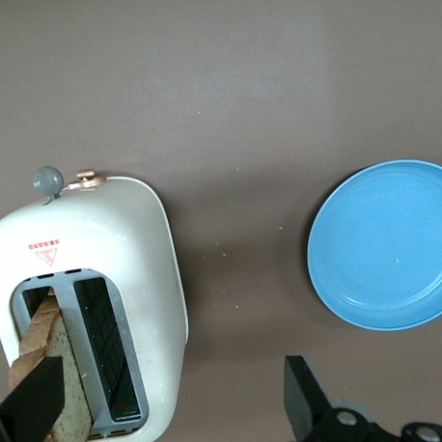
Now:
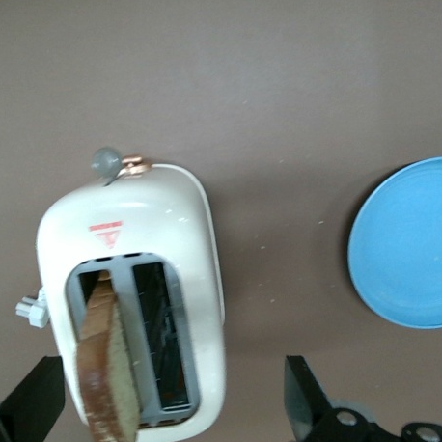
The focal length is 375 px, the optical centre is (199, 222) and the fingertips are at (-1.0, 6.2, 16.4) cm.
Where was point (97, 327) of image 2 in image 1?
[36, 344]
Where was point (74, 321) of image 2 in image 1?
[20, 337]
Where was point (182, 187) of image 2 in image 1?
[125, 203]
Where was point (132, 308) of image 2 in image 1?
[77, 322]
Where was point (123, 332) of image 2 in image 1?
[69, 346]
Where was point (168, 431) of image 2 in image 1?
out of view
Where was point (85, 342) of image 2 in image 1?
[21, 359]
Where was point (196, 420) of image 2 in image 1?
[145, 430]
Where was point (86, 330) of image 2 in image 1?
[24, 347]
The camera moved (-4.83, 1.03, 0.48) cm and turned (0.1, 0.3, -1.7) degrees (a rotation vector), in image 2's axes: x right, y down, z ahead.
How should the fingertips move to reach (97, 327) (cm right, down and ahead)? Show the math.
In image 1: (36, 344)
Lens distortion: small
Without the rotation = (36, 344) rotated by (-0.1, -0.3, 1.7) degrees = (30, 340)
Shift in x = 30 - 97 = -67 px
Pixels from centre = 30 - 199 = -169 px
Depth = (focal length * move right - pixels from centre * move ahead) / shift = (375 * (-4.83) - (-169) * 0.48) / (-67) = (-1811.25 - (-81.12)) / (-67) = -1730.13 / (-67) = 25.8 cm
Right of the camera = (x - centre x) * depth / focal length = (97 - 199) * 25.8 / 375 = -7.0 cm
Down from the camera = (y - centre y) * depth / focal length = (327 - 222) * 25.8 / 375 = 7.2 cm
Offset = (right, down, depth) - fingertips = (-7.0, 7.2, 25.8) - (-1.0, 6.2, 16.4) = (-6.0, 1.0, 9.4) cm
Between the fingers? no
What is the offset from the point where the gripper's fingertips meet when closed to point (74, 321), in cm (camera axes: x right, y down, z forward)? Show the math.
In image 1: (20, 337)
Lens distortion: small
Without the rotation = (20, 337) rotated by (-0.1, -0.3, 1.7) degrees = (14, 333)
Shift in x = 14 - 74 = -60 px
Pixels from centre = 14 - 199 = -185 px
Depth = (focal length * move right - pixels from centre * move ahead) / shift = (375 * (-4.83) - (-185) * 0.48) / (-60) = (-1811.25 - (-88.8)) / (-60) = -1722.45 / (-60) = 28.7 cm
Right of the camera = (x - centre x) * depth / focal length = (74 - 199) * 28.7 / 375 = -9.6 cm
Down from the camera = (y - centre y) * depth / focal length = (321 - 222) * 28.7 / 375 = 7.6 cm
Offset = (right, down, depth) - fingertips = (-9.6, 7.6, 28.7) - (-1.0, 6.2, 16.4) = (-8.6, 1.4, 12.3) cm
Between the fingers? no
